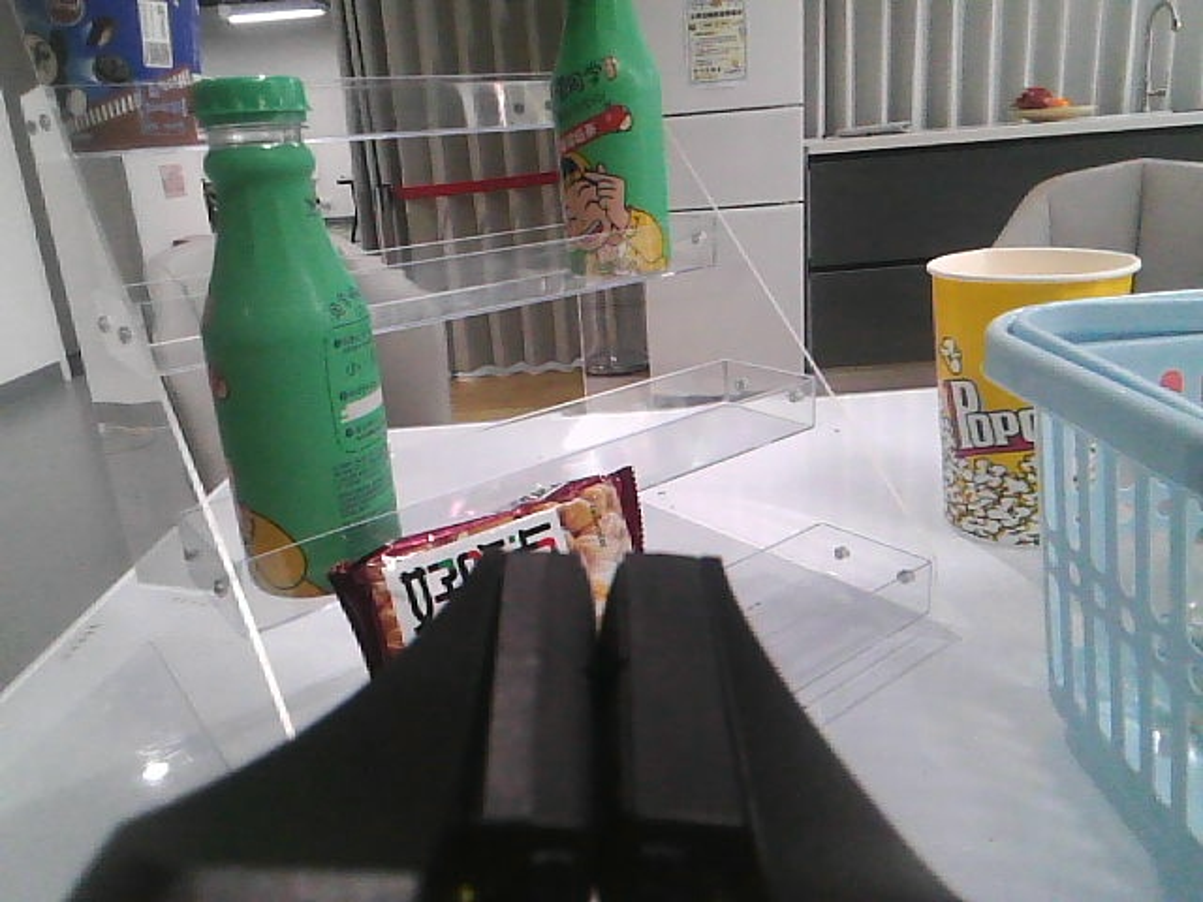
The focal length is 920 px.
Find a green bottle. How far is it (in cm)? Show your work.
Location: (292, 359)
Edge pixels: (203, 347), (371, 319)
Size in the image = sqrt((371 - 203)^2 + (347 - 319)^2) = 170 px
Actual size: about 6.5 cm
Distance = focal length * actual size / size in the image = 920 * 6.5 / 170 = 35.2 cm
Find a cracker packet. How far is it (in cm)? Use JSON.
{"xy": [418, 575], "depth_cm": 35.5}
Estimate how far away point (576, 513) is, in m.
0.400
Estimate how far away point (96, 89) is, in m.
0.436
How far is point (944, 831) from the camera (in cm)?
36.9
